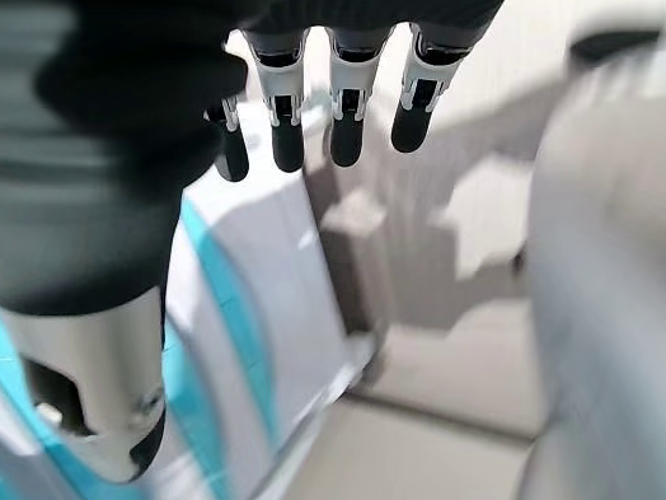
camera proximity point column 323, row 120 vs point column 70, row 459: point column 70, row 459
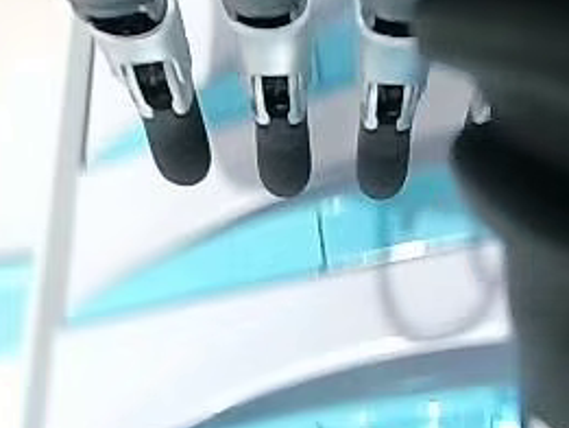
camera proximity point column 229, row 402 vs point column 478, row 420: point column 478, row 420
